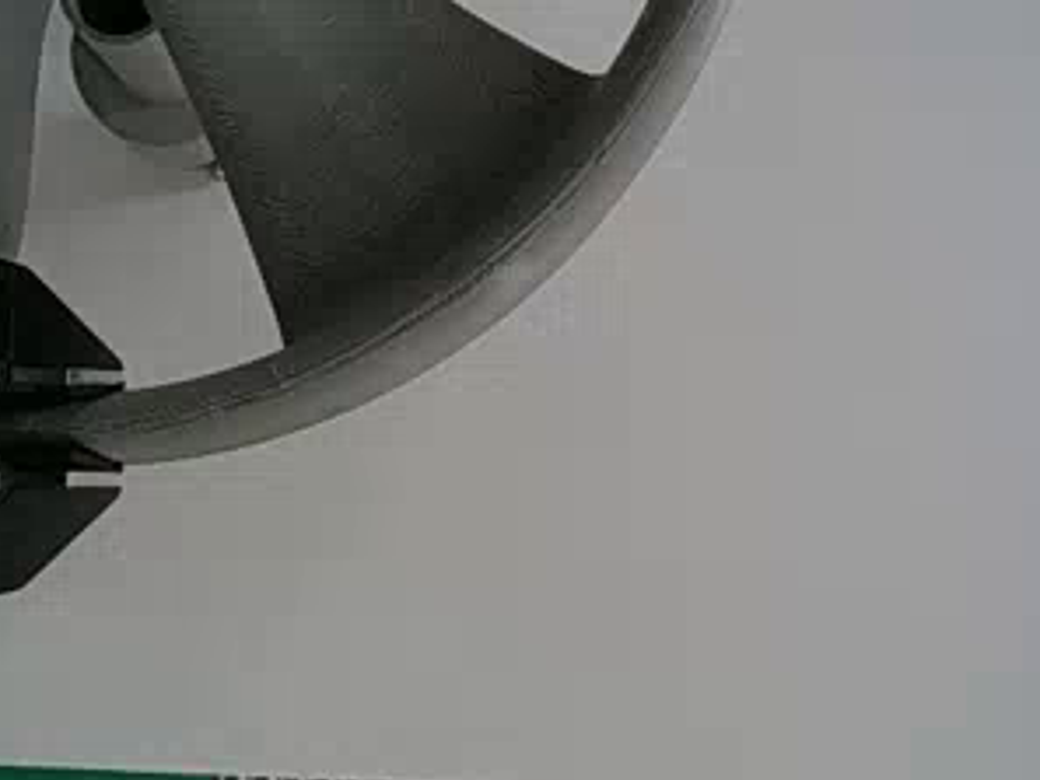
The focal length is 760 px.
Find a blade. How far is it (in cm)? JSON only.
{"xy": [379, 113], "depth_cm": 15.5}
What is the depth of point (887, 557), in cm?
34.2
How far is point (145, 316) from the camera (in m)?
0.342
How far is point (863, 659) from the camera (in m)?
0.342
